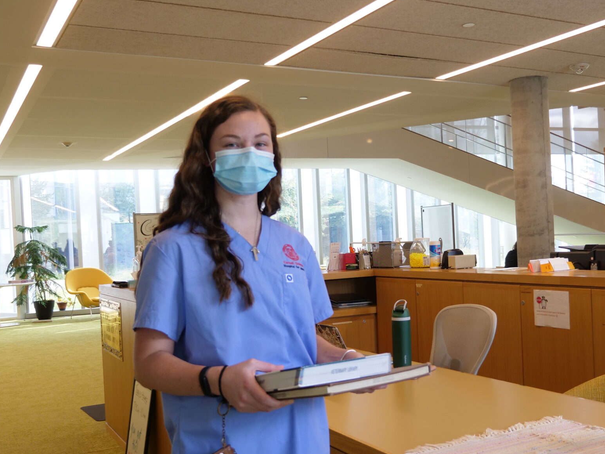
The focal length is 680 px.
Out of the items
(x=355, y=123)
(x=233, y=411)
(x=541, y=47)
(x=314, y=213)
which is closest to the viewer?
(x=233, y=411)

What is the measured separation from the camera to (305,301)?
1504mm

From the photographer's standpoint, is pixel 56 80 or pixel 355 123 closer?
pixel 56 80

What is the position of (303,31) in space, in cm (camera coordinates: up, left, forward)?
(152, -2, 538)

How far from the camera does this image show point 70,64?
6.00 meters

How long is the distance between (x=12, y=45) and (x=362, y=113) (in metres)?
4.81

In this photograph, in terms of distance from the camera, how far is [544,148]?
7319 mm

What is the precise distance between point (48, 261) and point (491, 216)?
29.1 feet

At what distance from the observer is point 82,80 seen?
259 inches

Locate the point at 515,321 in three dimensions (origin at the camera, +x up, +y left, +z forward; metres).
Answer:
(-0.66, -1.48, 4.63)

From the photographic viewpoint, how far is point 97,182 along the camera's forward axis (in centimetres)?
1427

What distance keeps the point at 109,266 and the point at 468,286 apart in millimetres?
10672

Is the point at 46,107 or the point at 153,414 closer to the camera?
the point at 153,414

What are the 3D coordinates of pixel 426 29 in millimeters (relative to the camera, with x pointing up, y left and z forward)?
(1576, -992, 5440)

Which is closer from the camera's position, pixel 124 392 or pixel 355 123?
pixel 124 392

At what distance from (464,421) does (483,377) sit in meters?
0.70

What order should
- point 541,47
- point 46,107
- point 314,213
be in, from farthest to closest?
point 314,213, point 46,107, point 541,47

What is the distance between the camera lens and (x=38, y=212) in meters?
14.2

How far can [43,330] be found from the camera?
11.6m

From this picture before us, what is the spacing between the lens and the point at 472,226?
16041 millimetres

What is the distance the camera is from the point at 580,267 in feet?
16.6

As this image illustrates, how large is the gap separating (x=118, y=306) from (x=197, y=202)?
3153 millimetres

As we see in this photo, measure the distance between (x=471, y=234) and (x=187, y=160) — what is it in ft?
49.7
